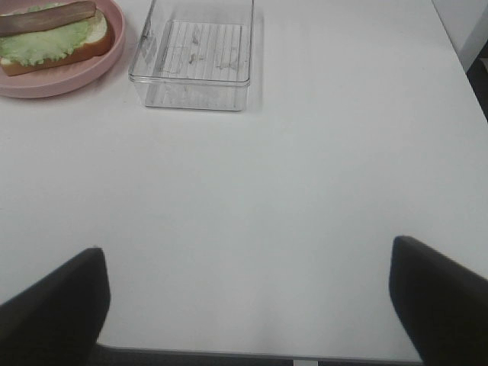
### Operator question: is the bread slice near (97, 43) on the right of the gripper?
Nope

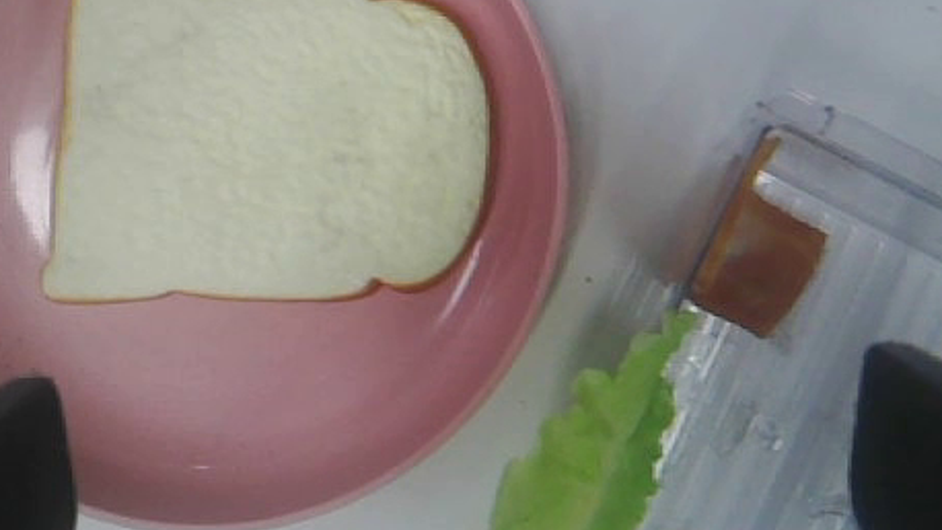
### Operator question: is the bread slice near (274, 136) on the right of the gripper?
Nope

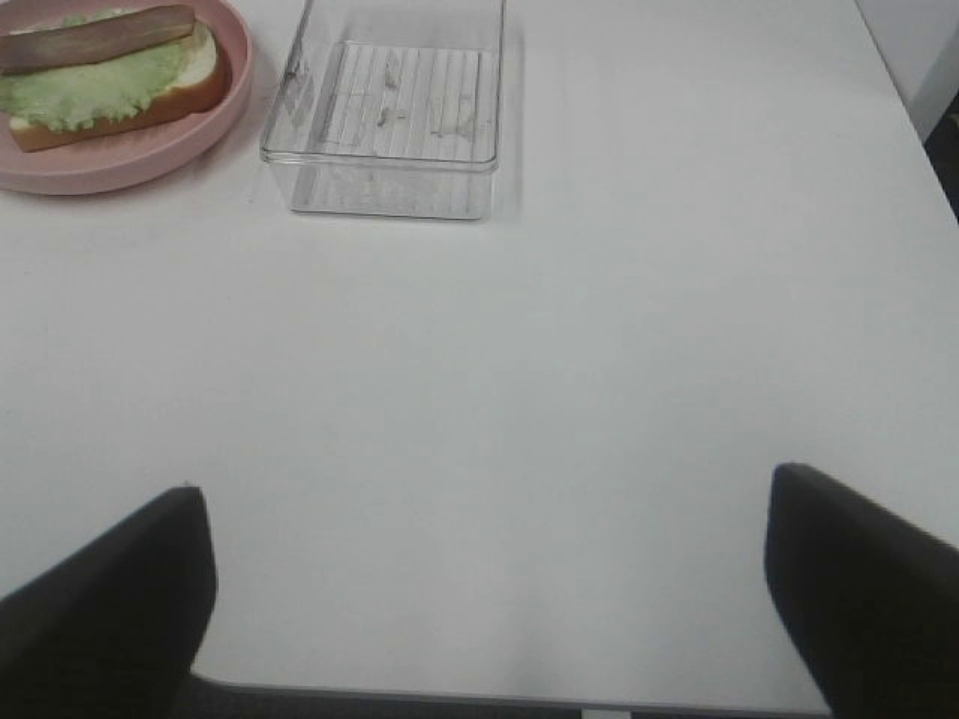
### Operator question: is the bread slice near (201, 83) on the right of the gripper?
Nope

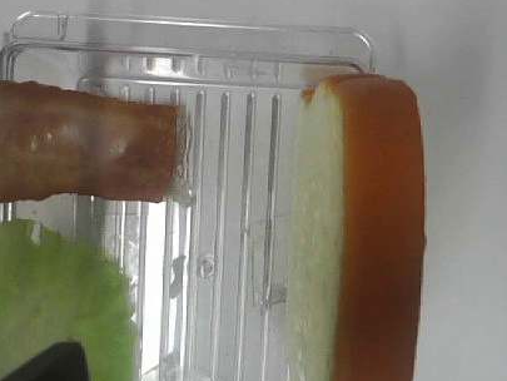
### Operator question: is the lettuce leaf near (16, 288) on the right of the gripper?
Nope

